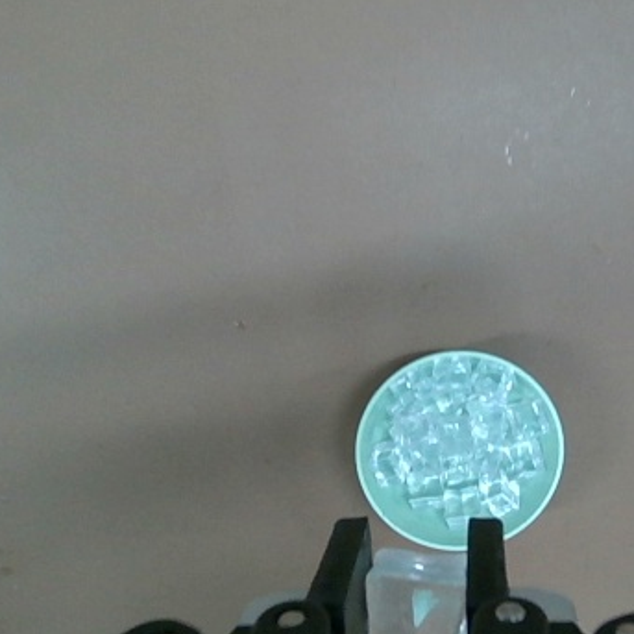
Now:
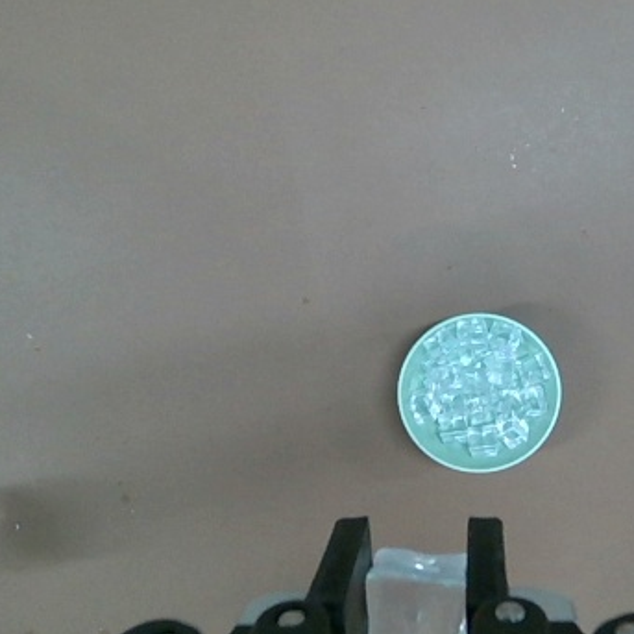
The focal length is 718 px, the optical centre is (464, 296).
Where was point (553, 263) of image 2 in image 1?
[555, 284]
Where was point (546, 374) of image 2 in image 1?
[544, 425]
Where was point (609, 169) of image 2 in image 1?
[627, 167]
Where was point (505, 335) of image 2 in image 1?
[494, 376]
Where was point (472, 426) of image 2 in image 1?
[449, 487]
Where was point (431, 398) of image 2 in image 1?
[399, 454]
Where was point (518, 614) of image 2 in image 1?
on the gripper
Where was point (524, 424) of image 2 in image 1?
[514, 486]
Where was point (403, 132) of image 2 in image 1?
[369, 113]
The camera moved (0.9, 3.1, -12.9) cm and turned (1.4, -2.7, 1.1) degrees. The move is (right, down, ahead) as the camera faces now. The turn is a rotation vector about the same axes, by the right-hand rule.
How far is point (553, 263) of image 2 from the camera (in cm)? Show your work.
In image 1: (555, 284)
Lens distortion: small
Without the rotation = (555, 284) rotated by (-1.4, 2.7, -1.1) degrees = (590, 299)
Parallax in x = 590 - 553 = 37 px
Pixels from centre = 590 - 464 = 126 px
Depth = (focal length · move right - pixels from centre · move ahead) / parallax = (718 · 0.9 - 126 · (-12.9)) / 37 = (646.2 - (-1625.4)) / 37 = 2271.6 / 37 = 61.4 cm
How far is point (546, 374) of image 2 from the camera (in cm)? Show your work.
In image 1: (544, 425)
Lens distortion: small
Without the rotation = (544, 425) rotated by (-1.4, 2.7, -1.1) degrees = (582, 442)
Parallax in y = 442 - 374 = 68 px
Pixels from centre = 442 - 296 = 146 px
Depth = (focal length · move down - pixels from centre · move ahead) / parallax = (718 · 3.1 - 146 · (-12.9)) / 68 = (2225.8 - (-1883.4)) / 68 = 4109.2 / 68 = 60.4 cm
